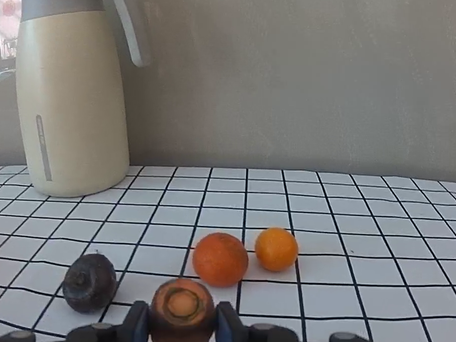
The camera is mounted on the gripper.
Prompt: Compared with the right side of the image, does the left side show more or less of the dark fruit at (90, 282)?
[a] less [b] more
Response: [b]

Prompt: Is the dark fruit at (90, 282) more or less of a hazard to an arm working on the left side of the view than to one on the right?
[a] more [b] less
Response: [a]

